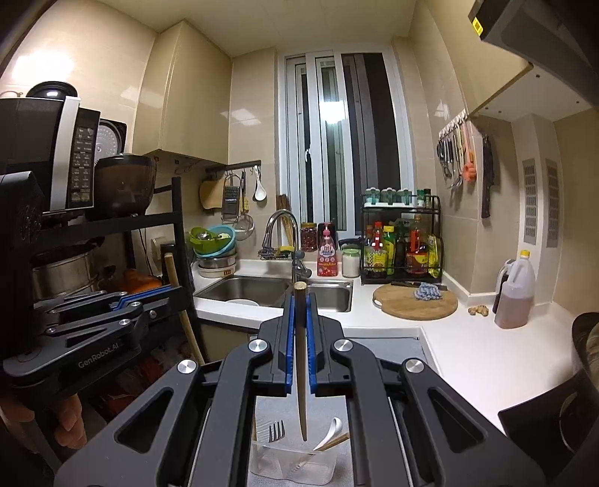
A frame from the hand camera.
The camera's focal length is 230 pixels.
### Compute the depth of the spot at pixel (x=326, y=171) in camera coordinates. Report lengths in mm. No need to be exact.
The spot at pixel (x=326, y=171) sits about 1289 mm away.

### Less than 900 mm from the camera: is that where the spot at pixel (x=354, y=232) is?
no

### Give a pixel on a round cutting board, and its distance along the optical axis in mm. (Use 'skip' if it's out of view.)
(x=416, y=304), 738 mm

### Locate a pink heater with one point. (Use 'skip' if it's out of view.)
skip

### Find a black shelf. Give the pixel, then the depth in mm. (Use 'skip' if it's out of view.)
(x=112, y=229), 452 mm

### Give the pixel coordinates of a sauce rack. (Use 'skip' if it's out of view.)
(x=403, y=244)

